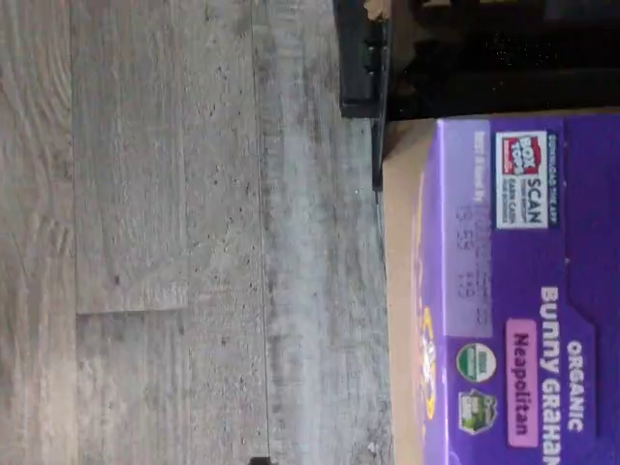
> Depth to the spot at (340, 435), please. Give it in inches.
around 16.5 inches
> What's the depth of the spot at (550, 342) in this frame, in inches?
around 5.8 inches
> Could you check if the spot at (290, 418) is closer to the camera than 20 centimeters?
nope
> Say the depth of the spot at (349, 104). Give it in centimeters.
around 40.7 centimeters
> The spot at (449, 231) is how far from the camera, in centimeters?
around 15.3 centimeters
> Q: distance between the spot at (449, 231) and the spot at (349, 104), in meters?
around 0.272 meters
